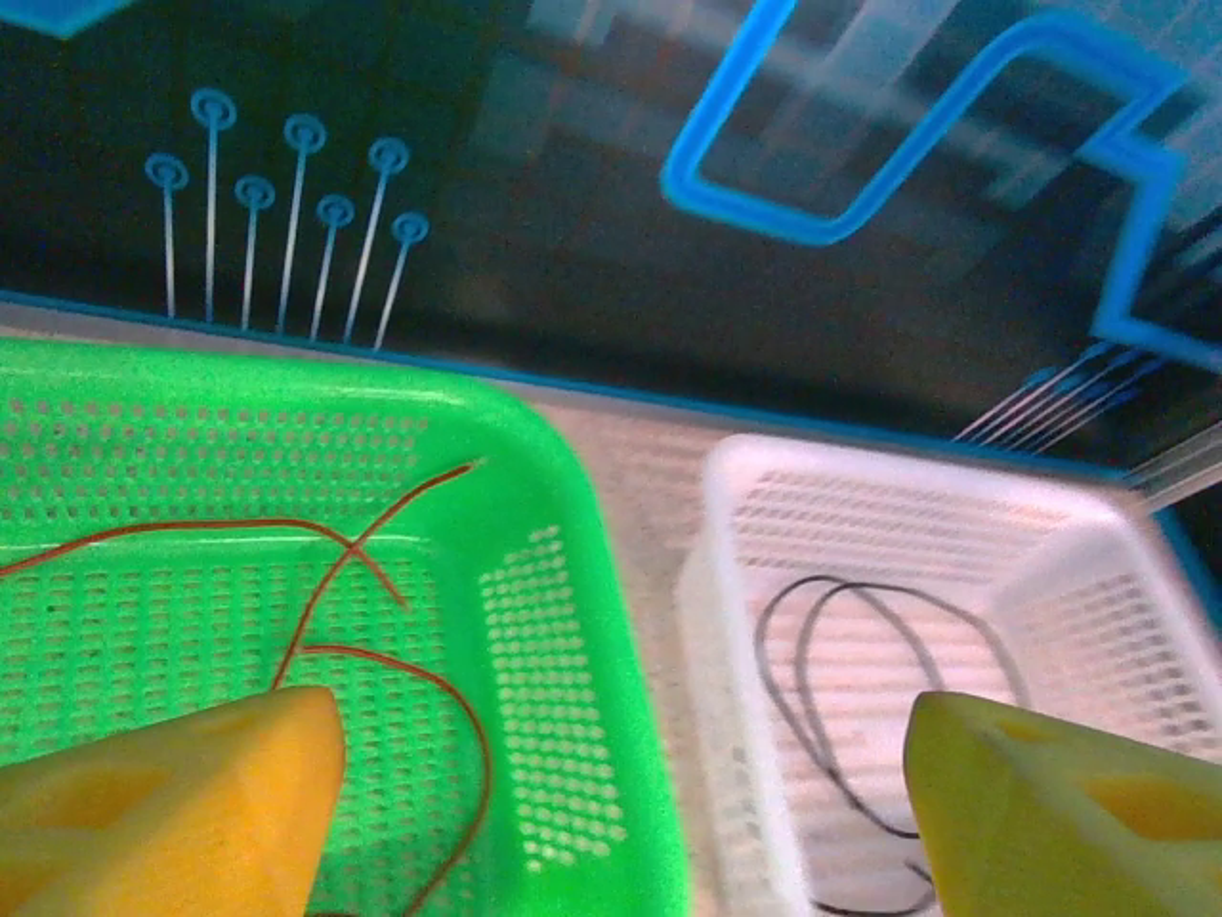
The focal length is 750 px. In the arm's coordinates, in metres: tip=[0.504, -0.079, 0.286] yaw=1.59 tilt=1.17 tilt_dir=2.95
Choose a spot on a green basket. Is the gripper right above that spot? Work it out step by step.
Green basket: pixel (142, 629)
Going straight down, the gripper lands at: (318, 912)
Error right in the image ~ -0.094 m
Error up in the image ~ 0.096 m
Image right, in the arm's axes = (cos(yaw), sin(yaw)) = (cos(1.59), sin(1.59)) = (-0.019, 1.000)
Image up, in the arm's axes = (-sin(yaw), cos(yaw)) = (-1.000, -0.019)
Move = error right * image right + error up * image up = -0.094 * (-0.019, 1.000) + 0.096 * (-1.000, -0.019) = (-0.094, -0.096) m
Target = tip + move = (0.504, -0.079) + (-0.094, -0.096) = (0.410, -0.175) m
Length of the move = sqrt((-0.094)**2 + (-0.096)**2) = 0.134 m
Lined up (within 0.02 m)? 0.134 >= 0.02, so no
